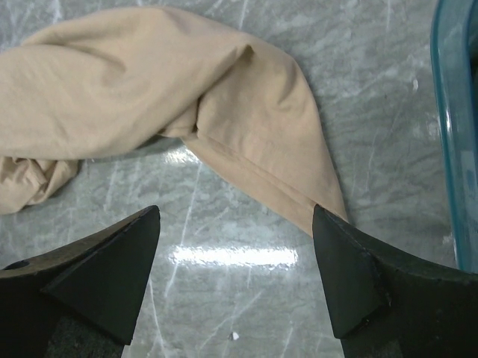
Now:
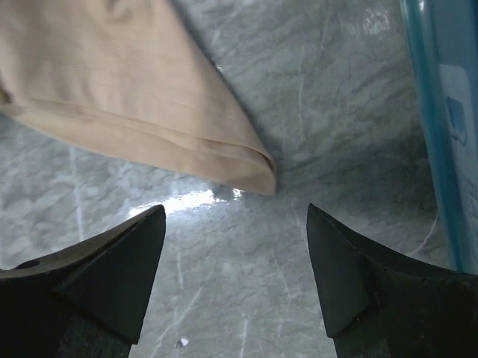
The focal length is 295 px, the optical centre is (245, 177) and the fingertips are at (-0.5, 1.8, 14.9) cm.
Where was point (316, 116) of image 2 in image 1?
[379, 175]
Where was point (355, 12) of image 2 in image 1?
[417, 113]
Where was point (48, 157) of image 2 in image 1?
[184, 167]
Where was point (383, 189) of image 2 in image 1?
[424, 240]
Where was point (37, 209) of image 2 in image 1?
[161, 201]
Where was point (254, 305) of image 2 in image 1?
[302, 315]
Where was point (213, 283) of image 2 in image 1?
[273, 288]
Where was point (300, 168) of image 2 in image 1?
[361, 210]
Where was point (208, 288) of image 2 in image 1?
[268, 291]
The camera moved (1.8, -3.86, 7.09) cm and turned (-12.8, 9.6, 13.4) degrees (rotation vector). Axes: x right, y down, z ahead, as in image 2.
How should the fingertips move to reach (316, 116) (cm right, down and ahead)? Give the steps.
Match in image 1: (379, 175)
Lens distortion: small
Without the rotation = (379, 175) rotated by (12.8, -9.6, -13.4) degrees = (316, 85)
Shift in y = 85 - 116 = -31 px
Pixels from centre = 85 - 177 = -92 px
Depth = (focal length * move down - pixels from centre * move ahead) / shift = (295 * (-3.86) - (-92) * 7.09) / (-31) = (-1138.7 - (-652.28)) / (-31) = -486.42 / (-31) = 15.7 cm
Right of the camera = (x - centre x) * depth / focal length = (316 - 245) * 15.7 / 295 = 3.8 cm
Down from the camera = (y - centre y) * depth / focal length = (116 - 177) * 15.7 / 295 = -3.2 cm
From the fingertips = (right, down, depth) - fingertips = (3.8, -3.2, 15.7) - (-0.5, 1.8, 14.9) = (4.3, -5.0, 0.8) cm
If I closed now, would that point be between the fingertips? no
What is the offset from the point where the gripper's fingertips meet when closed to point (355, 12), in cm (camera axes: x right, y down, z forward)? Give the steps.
Match in image 1: (417, 113)
Lens distortion: small, but the point shifts too little to triangulate reliably
Depth ≈ 14.3 cm
Right of the camera = (x - centre x) * depth / focal length = (355 - 245) * 14.3 / 295 = 5.3 cm
Down from the camera = (y - centre y) * depth / focal length = (12 - 177) * 14.3 / 295 = -8.0 cm
From the fingertips = (right, down, depth) - fingertips = (5.3, -8.0, 14.3) - (-0.5, 1.8, 14.9) = (5.8, -9.8, -0.6) cm
If I closed now, would that point be between the fingertips? no
